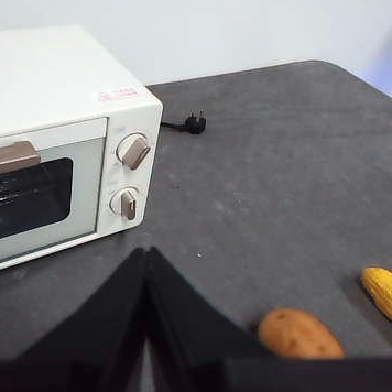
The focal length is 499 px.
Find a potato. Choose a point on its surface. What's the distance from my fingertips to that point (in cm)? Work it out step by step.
Where the fingertips would meet: pixel (149, 283), depth ~ 12.3 cm
Potato: pixel (301, 336), depth ~ 48.5 cm
Ahead = object depth - fingertip depth = 48.5 - 12.3 = 36.2 cm
Right of the fingertips ~ 15.0 cm
Down from the fingertips ~ 13.7 cm
Straight-line distance = sqrt(ahead**2 + right**2 + down**2) = sqrt(36.2**2 + 15.0**2 + 13.7**2) = 41.5 cm
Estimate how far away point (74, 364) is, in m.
0.06
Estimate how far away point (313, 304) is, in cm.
58.9
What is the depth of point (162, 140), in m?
0.82
